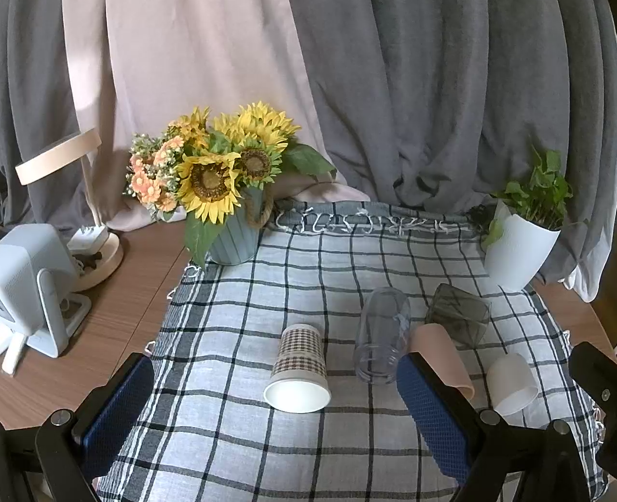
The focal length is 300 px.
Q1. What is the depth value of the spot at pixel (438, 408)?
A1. Somewhere near 7.5 cm.

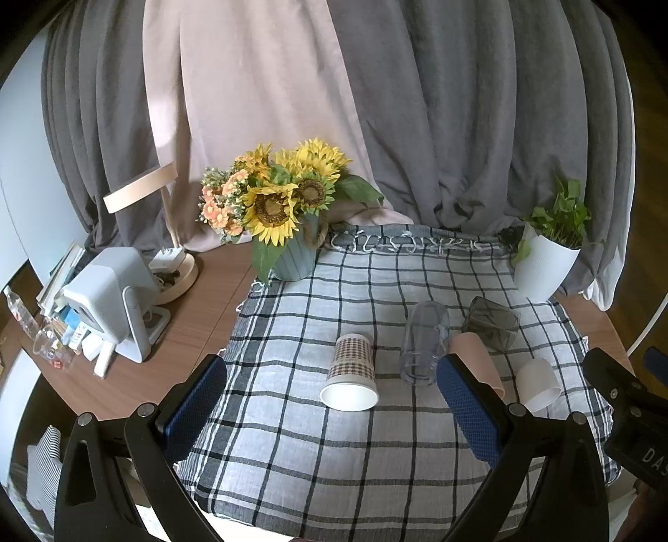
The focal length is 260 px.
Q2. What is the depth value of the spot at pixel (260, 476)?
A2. Somewhere near 24.9 cm.

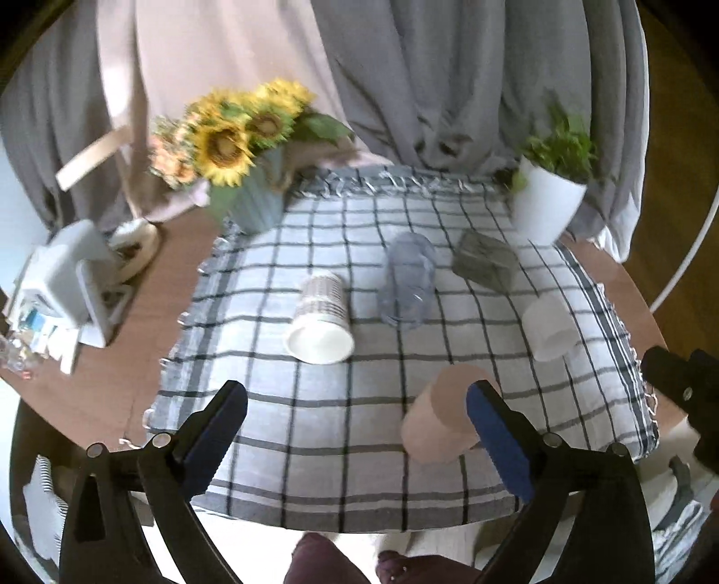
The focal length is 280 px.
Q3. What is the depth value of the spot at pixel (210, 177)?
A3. Somewhere near 31.3 cm.

